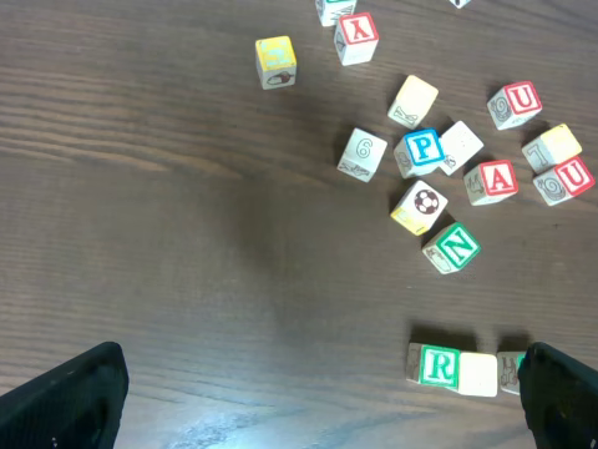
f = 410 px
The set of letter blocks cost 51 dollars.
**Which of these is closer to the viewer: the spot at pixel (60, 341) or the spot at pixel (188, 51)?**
the spot at pixel (60, 341)

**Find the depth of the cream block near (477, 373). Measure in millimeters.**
approx. 295 mm

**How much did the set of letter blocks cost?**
The set of letter blocks cost 51 dollars.

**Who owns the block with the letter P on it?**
The photo can't tell me who owns that block.

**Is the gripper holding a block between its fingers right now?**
No, nothing is between its fingers.

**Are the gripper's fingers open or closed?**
Wide open.

